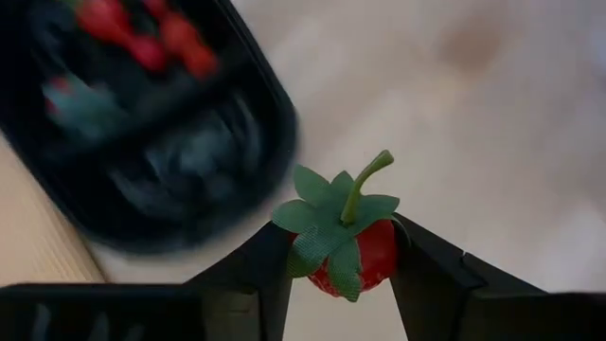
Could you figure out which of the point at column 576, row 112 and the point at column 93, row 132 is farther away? point at column 576, row 112
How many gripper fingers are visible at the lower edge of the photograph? Two gripper fingers.
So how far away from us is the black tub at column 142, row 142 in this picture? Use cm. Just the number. 21.2
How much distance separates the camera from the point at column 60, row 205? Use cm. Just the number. 18.0
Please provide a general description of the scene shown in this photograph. A gripper holds a strawberry with its leaves and stem attached above a pale surface. To the upper left, out of focus, is a black divided container with several red items inside it.
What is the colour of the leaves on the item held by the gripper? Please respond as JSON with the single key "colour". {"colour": "green"}
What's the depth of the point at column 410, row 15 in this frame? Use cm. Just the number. 27.6
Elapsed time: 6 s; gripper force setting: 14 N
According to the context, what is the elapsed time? The elapsed time is 6 s.
